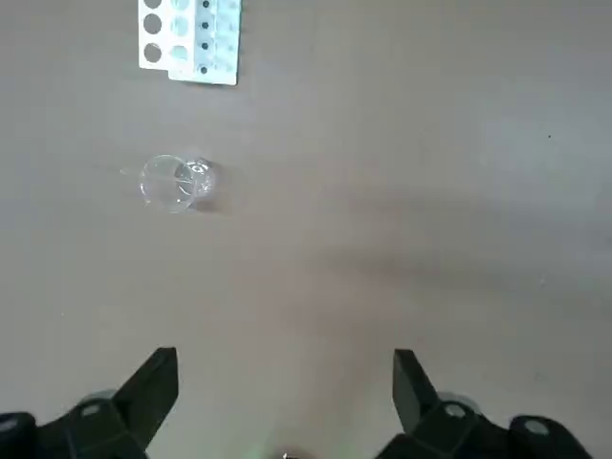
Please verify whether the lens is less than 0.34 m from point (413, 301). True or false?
False.
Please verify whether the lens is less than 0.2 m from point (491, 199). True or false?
False.
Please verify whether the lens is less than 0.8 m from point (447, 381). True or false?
True.
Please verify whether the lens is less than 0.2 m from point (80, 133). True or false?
False.
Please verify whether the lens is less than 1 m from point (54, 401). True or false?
True.
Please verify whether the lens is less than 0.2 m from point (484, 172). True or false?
False.
